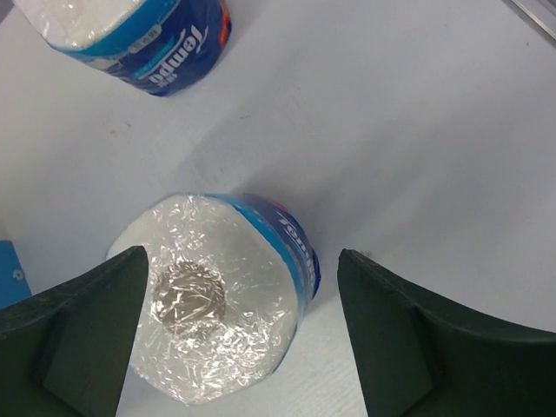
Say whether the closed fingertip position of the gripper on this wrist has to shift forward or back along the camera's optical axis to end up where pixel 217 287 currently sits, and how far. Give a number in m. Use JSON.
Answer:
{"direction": "forward", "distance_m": 0.037}

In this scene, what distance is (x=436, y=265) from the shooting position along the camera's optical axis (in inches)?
10.70

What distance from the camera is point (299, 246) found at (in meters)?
0.234

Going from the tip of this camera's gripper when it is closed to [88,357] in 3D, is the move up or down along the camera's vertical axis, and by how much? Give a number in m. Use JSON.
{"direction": "down", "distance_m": 0.019}

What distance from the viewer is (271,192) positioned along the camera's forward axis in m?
0.294

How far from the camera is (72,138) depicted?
0.329 meters

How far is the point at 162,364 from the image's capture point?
0.194 metres

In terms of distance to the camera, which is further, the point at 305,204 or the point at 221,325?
the point at 305,204

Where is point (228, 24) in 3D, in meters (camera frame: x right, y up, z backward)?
(-0.039, 0.144, -0.291)

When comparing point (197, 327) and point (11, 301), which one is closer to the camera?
point (197, 327)

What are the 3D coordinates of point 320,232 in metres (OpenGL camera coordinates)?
(0.031, -0.018, -0.287)

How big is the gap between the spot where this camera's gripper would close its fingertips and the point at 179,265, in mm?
56

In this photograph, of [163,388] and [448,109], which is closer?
[163,388]

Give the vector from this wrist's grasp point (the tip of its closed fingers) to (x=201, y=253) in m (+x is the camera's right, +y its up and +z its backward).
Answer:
(-0.024, -0.004, -0.039)

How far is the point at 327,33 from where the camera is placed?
0.931ft

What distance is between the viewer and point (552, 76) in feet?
0.841

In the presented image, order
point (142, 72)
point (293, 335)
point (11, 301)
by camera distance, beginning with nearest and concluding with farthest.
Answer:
point (293, 335) < point (142, 72) < point (11, 301)

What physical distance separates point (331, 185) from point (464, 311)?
0.661 ft

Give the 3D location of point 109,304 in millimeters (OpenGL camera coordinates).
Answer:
(-48, -27, -104)

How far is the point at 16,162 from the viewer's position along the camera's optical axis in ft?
1.119

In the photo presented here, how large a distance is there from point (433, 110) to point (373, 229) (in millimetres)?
93

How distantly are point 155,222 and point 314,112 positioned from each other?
6.01 inches

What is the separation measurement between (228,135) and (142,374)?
18.3cm

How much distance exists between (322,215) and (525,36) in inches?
7.01

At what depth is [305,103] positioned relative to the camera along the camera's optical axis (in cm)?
28.8

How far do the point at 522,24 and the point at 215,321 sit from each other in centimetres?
27.2

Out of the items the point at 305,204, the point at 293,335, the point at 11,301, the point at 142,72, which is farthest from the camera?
the point at 11,301
